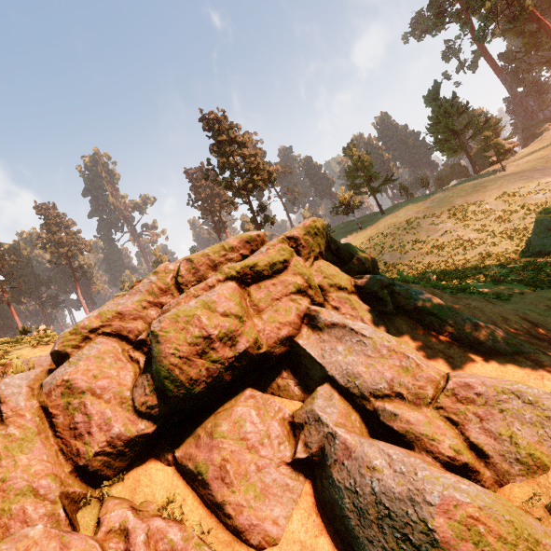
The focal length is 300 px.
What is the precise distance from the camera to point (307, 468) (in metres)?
5.19

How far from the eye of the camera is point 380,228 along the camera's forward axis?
126 feet

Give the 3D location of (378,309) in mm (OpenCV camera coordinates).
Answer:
(2766, 894, 8062)

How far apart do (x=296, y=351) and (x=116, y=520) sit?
13.2 ft

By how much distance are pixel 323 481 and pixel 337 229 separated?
181 ft

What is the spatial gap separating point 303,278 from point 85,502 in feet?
18.8

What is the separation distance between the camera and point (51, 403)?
17.6ft

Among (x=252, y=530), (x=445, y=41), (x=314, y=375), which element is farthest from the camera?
(x=445, y=41)

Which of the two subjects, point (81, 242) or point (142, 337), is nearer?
point (142, 337)

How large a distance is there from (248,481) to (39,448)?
11.2ft

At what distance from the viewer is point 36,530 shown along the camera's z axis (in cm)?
364

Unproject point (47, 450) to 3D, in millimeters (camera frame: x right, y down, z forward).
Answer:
(-3713, 2843, 4939)

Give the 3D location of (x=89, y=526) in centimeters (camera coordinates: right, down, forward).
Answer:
(-281, 380, 464)

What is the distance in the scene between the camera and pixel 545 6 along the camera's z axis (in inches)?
2105

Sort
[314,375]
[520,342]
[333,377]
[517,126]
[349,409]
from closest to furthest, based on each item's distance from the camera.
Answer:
[349,409]
[333,377]
[314,375]
[520,342]
[517,126]

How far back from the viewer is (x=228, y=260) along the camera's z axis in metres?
7.58

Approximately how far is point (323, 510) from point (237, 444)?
5.34 ft

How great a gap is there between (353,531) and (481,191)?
40223 mm

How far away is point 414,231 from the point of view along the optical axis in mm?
32724

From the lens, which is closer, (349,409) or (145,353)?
(349,409)

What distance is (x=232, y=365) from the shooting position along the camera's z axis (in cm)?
566

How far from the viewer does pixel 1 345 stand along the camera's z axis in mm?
8069

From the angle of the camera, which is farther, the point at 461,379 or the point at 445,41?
the point at 445,41
